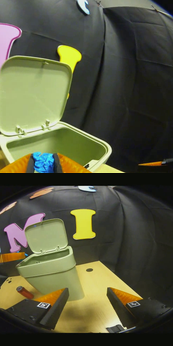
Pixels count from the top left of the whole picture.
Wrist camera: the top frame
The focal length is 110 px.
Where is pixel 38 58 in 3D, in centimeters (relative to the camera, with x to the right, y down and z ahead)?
(-9.3, -6.8, 21.2)

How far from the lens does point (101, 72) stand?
848mm

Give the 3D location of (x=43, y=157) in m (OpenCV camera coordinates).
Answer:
(-0.045, 0.096, 0.103)

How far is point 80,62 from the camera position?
2.030ft

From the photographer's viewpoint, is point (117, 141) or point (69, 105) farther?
point (117, 141)

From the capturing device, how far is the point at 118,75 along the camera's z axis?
0.789m

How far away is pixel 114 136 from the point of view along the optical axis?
2.403ft

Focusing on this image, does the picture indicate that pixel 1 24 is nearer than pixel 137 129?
Yes

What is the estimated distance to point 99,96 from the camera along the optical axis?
0.833 meters

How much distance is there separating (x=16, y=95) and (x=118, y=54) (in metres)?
0.782

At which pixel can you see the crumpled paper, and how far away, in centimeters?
(44,163), 9.2 centimeters

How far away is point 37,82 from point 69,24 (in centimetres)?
44.3

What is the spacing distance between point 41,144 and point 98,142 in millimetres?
181

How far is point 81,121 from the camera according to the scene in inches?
30.37

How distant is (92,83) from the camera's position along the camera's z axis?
0.777m

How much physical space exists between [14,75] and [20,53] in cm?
18.9

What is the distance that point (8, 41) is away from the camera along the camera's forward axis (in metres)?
0.269

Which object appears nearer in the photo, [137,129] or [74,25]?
[74,25]
